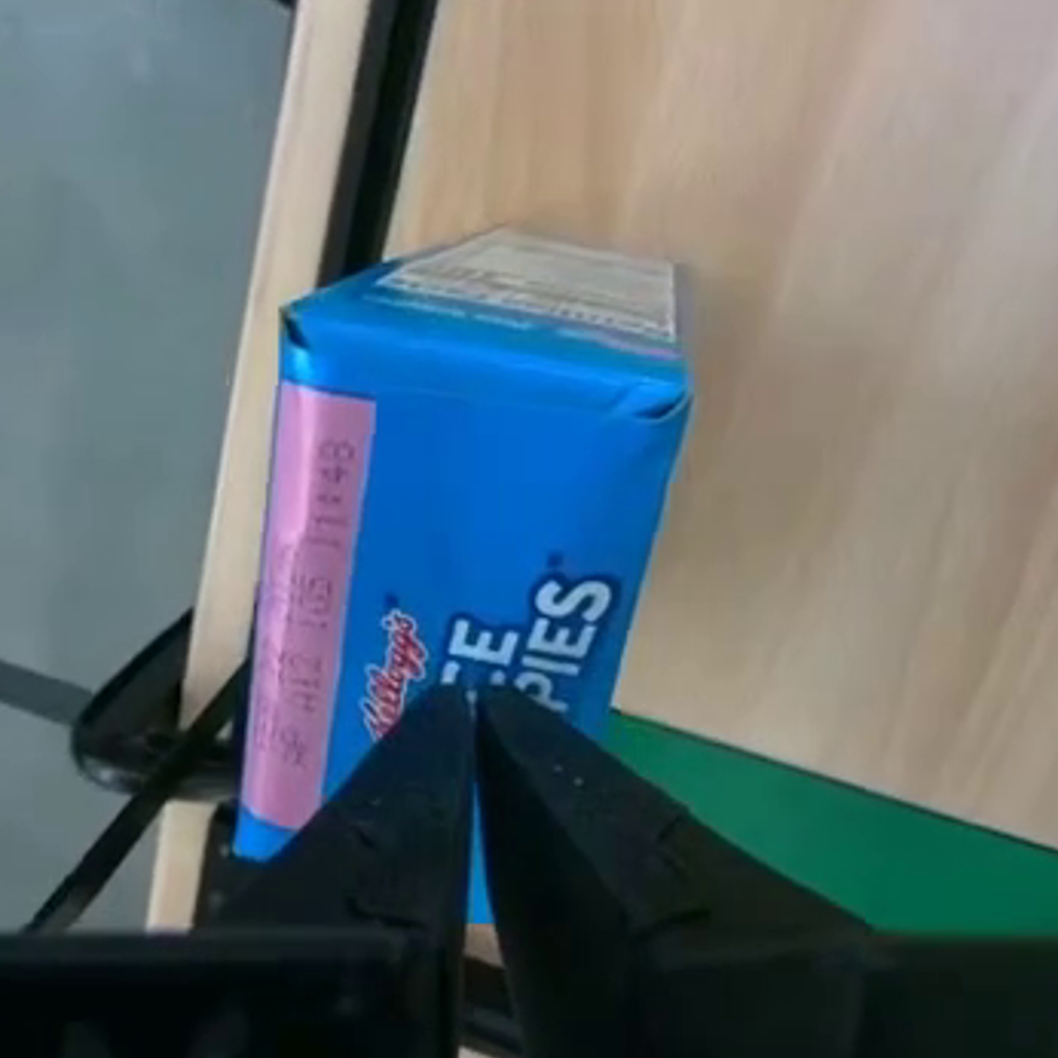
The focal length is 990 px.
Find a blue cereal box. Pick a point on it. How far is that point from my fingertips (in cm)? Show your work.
Where the fingertips would meet: at (476, 728), depth ≈ 11.0 cm
Blue cereal box: at (481, 402), depth ≈ 9.3 cm
Forward = object depth - fingertip depth = 9.3 - 11.0 = -1.7 cm
Right of the fingertips ≈ -0.1 cm
Down from the fingertips ≈ -3.3 cm
Distance = √(forward² + right² + down²) = √((-1.7)² + (-0.1)² + (-3.3)²) = 3.7 cm
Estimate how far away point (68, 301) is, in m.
1.16
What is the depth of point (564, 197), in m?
0.20
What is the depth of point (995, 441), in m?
0.20
